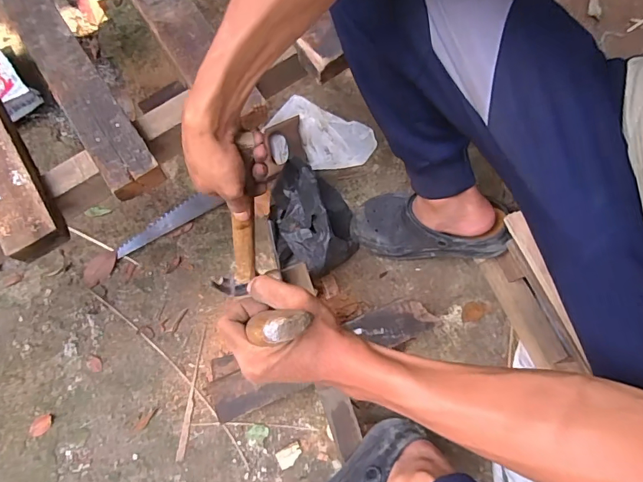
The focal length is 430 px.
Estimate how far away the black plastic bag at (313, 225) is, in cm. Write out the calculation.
Opposite edges: (310, 165), (311, 276)
Real size ≈ 19.2 cm
Apparent size = sqrt((311 - 310)^2 + (276 - 165)^2) = 111 px
Depth = focal length * real size / apparent size = 430 * 19.2 / 111 = 74.4 cm
